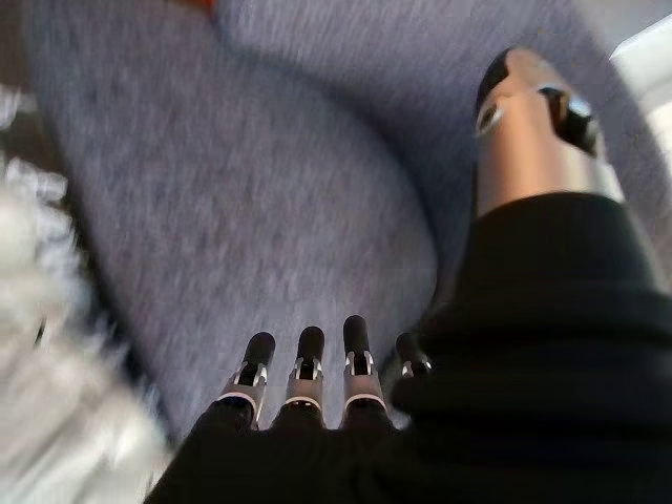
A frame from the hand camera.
[request] What's the distance to pixel x=294, y=338 from the camera position? [centimetres] Round it.
[reply] 34
[request] Depth check: is pixel x=441, y=292 in front of pixel x=313, y=373 from the camera's point of view? Write 1 for yes and 0 for no.
[reply] 0
[request] Depth estimate for pixel x=244, y=393, please. [centimetres] Round it.
[reply] 11
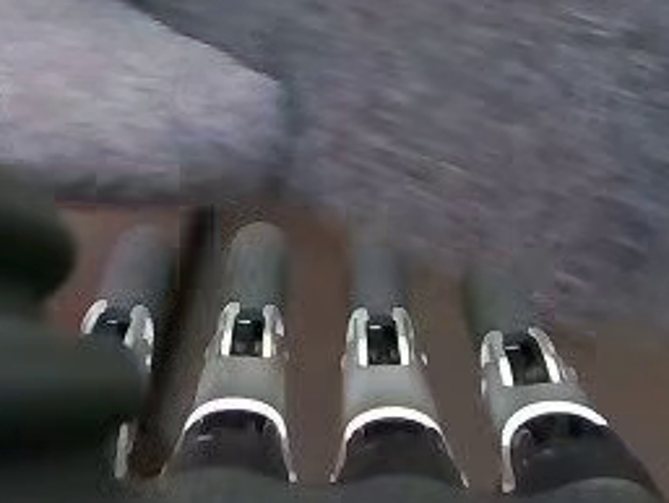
[request] What's the distance to pixel x=639, y=14 from the camera position? [centimetres] Round it.
[reply] 33
[request] Depth check: is pixel x=415, y=129 in front of pixel x=381, y=324 from the camera's point of view? Write 1 for yes and 0 for no.
[reply] 0
[request] Depth estimate for pixel x=287, y=178, please. [centimetres] Round it.
[reply] 47
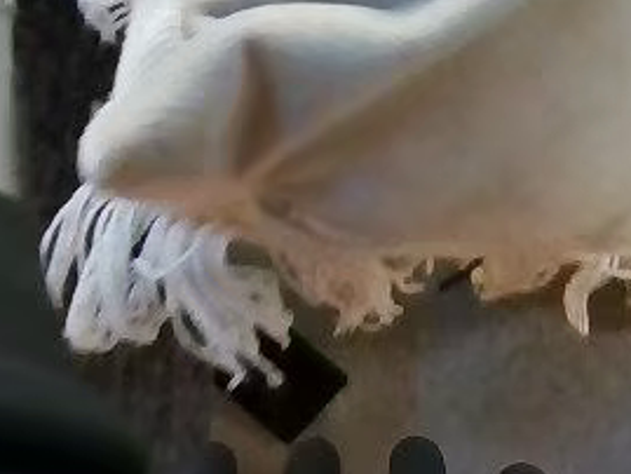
[request] What's the distance to pixel x=519, y=378 from the camera position? [centimetres] Round it.
[reply] 50
[request] Depth check: is pixel x=99, y=231 in front of pixel x=585, y=371 from the camera's point of view? Write 1 for yes and 0 for no.
[reply] 1
[request] Depth estimate for pixel x=104, y=226, please. [centimetres] Round it.
[reply] 19
